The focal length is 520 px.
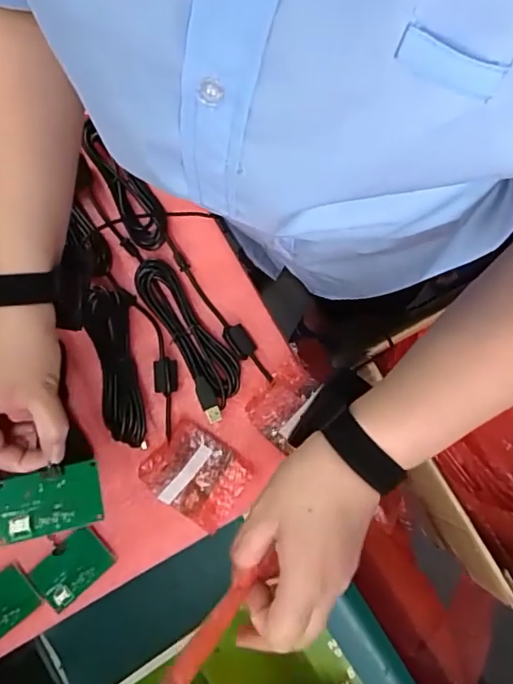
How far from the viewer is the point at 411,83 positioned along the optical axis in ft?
0.573

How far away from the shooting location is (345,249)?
1.478 ft

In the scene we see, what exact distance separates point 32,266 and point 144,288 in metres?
0.128

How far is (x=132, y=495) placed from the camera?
0.487 metres

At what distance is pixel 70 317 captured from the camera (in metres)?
0.419

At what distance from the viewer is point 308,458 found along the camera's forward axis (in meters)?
0.331

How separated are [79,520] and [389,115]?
323 millimetres

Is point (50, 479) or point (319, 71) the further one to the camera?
point (50, 479)

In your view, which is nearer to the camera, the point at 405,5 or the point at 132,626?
the point at 405,5

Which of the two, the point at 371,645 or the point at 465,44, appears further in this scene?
the point at 371,645

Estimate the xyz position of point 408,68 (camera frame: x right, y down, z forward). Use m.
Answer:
(0.051, -0.091, 0.172)

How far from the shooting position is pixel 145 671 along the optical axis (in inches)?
21.57

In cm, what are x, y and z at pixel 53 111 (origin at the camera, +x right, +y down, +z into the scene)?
(-14.2, -16.1, 36.3)

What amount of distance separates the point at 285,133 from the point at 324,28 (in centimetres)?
4.2

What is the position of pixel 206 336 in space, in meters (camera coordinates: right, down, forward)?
(-0.046, -0.005, 0.483)

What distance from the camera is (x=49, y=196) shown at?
0.377 m

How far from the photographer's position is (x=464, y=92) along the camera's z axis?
171 millimetres

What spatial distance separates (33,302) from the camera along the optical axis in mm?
388

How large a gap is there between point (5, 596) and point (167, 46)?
0.468 metres

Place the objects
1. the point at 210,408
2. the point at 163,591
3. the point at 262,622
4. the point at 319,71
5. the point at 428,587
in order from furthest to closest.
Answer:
the point at 428,587
the point at 163,591
the point at 210,408
the point at 262,622
the point at 319,71

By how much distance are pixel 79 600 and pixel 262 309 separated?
30.7 cm

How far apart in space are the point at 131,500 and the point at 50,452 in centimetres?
13.0

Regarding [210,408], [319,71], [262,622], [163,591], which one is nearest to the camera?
[319,71]
